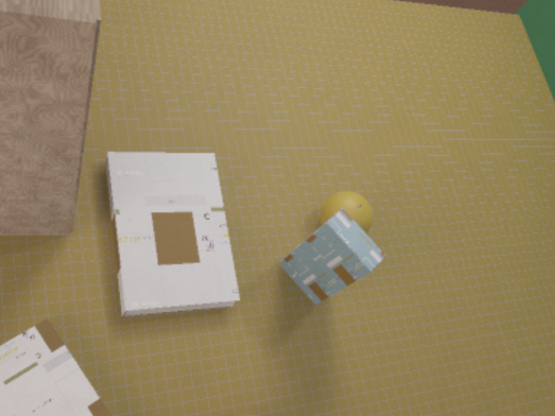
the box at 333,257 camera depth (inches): 30.0
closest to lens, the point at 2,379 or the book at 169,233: point at 2,379
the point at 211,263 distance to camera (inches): 31.1
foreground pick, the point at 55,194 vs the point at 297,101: point at 55,194
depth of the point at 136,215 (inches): 30.6
